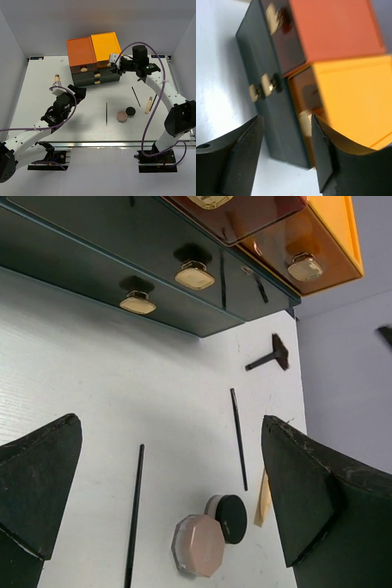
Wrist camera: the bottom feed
What direction, left or right, puts the gripper in line with the thin black stick seen at 135,515? left
What direction, left or right, puts the gripper in line with the small black jar seen at 230,517? right
What direction, left or right, puts the gripper in line with the pink round puff seen at 199,556? right
